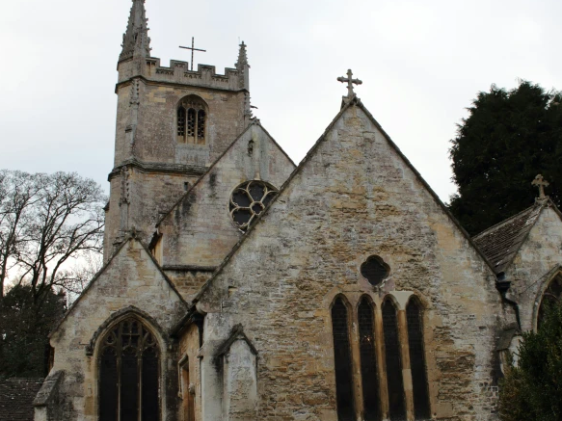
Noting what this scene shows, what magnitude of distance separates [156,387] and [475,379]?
24.3ft

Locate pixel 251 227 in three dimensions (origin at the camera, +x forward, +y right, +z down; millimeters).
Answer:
(14313, -635, 370)

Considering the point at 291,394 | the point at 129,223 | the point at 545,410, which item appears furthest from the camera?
the point at 129,223

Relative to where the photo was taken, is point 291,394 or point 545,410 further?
point 291,394

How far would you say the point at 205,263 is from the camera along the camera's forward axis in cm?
2041

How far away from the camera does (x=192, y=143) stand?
107 ft

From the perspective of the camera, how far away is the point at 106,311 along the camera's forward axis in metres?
16.1

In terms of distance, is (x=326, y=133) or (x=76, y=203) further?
(x=76, y=203)

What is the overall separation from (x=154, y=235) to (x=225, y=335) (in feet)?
29.2

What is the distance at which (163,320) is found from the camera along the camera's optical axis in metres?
16.4

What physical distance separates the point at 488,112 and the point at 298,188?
64.3 ft

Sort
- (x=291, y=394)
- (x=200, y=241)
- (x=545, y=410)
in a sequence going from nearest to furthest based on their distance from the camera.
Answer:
1. (x=545, y=410)
2. (x=291, y=394)
3. (x=200, y=241)

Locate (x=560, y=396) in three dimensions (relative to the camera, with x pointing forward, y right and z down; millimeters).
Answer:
(10868, 4646, 3094)

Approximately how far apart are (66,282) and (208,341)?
2667 cm

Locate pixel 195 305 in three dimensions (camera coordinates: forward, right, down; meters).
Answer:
(13.49, -1.72, 1.91)

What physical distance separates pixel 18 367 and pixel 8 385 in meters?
10.5

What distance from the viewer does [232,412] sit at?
497 inches

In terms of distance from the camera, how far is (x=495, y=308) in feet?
49.3

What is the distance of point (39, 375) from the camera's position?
3529 centimetres

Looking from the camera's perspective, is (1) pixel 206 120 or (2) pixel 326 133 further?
(1) pixel 206 120

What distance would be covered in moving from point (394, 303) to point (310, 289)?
1.96m

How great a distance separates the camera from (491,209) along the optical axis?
95.4 feet

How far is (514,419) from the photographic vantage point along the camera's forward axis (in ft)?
43.2
